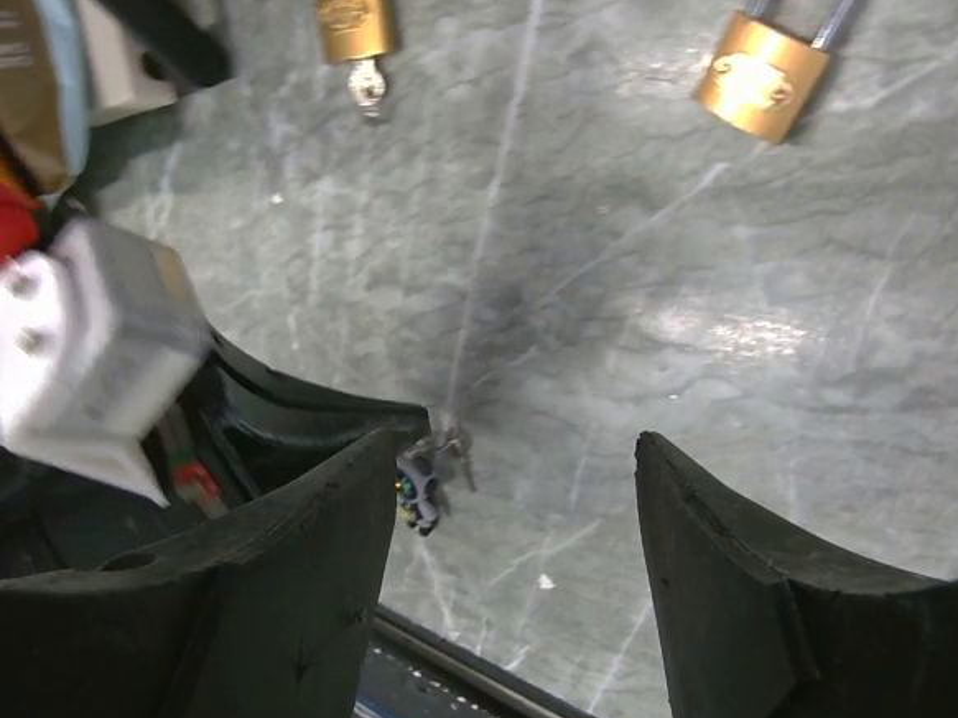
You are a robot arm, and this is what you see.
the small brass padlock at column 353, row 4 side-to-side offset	Left 7.1 cm
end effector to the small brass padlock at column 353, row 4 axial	19.4 cm
